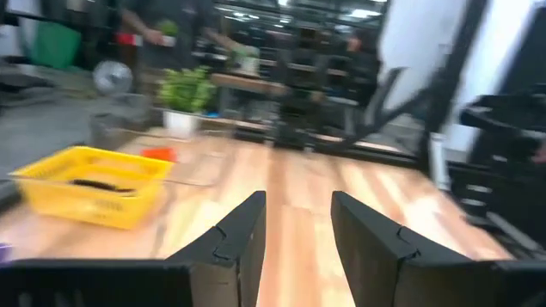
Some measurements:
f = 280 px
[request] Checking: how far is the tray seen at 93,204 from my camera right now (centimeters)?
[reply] 33.1 centimeters
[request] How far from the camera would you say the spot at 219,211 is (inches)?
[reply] 16.6 inches
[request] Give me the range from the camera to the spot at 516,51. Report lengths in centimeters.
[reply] 246.8 centimeters
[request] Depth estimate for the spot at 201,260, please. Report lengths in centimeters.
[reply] 5.7 centimeters
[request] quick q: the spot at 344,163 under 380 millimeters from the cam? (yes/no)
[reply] no
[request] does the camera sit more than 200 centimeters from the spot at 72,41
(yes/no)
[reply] yes
